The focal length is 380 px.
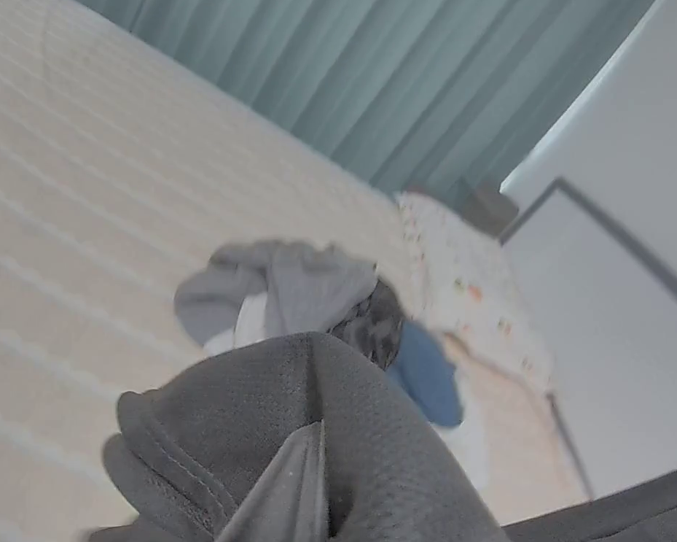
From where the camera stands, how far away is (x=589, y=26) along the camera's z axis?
3.928 ft

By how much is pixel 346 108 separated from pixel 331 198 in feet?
2.09

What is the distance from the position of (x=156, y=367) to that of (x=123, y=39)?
1099 millimetres

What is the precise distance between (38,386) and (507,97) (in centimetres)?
171.3

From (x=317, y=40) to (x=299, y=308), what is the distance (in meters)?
1.24

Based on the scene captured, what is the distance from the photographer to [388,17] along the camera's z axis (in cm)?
122.9

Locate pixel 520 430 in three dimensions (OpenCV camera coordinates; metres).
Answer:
(0.385, 0.343, 0.732)

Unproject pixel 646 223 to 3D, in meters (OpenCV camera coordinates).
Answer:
(0.859, -0.116, 0.868)

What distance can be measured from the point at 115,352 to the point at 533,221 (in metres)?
1.34

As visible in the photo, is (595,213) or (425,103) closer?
(595,213)

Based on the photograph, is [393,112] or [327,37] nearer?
[327,37]

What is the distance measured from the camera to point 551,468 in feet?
2.27

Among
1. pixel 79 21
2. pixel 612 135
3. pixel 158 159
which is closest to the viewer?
pixel 158 159

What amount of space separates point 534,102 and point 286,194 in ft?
4.06

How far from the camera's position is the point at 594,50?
1.25 metres

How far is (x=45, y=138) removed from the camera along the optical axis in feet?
1.55

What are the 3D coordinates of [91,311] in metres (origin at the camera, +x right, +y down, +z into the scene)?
(-0.265, 0.048, 0.363)

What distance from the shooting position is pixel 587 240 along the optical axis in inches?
40.15

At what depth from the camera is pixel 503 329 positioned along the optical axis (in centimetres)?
84.3

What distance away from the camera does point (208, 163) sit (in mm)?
735

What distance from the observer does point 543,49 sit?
4.189 feet

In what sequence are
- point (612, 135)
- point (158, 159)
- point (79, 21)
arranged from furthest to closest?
point (612, 135) > point (79, 21) > point (158, 159)

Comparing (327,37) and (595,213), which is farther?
(327,37)
